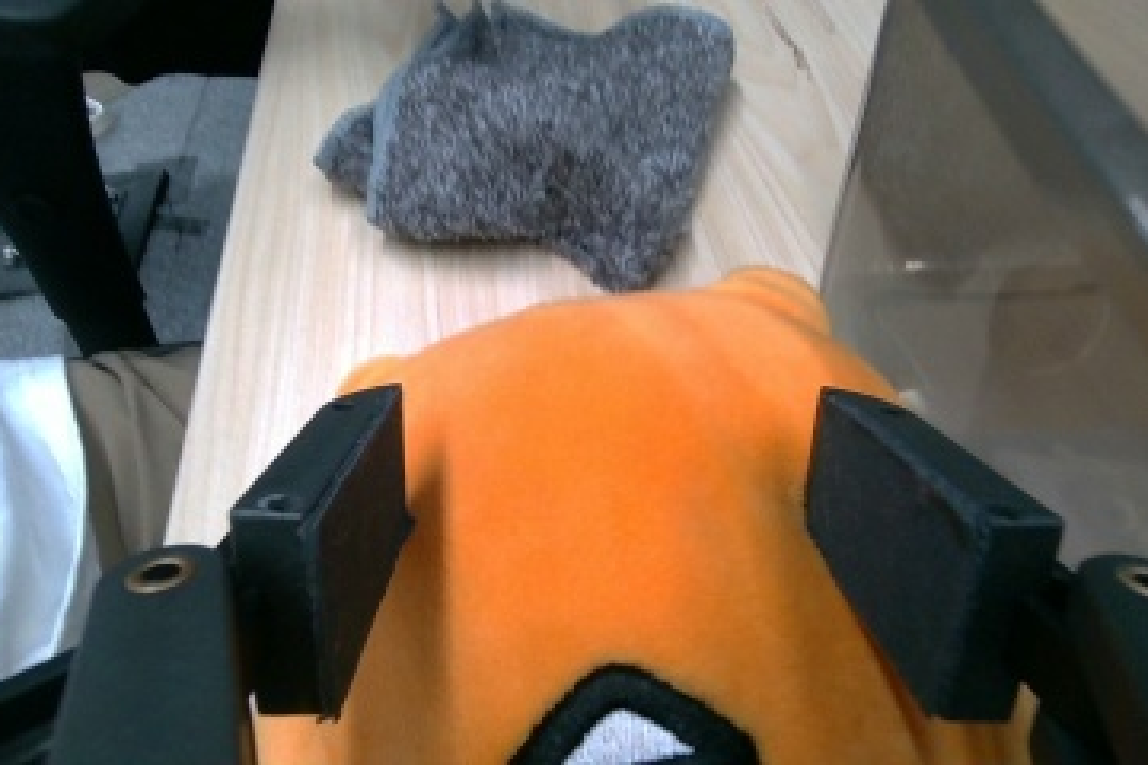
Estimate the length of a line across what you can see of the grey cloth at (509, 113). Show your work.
Physical size ≈ 12.6 cm
Edge pixels: (388, 83), (703, 163)
Size in pixels = √((703 − 388)² + (163 − 83)²) = 325 px
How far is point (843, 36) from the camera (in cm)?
34.1
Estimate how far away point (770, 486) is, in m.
0.10
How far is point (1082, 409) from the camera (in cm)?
11.0
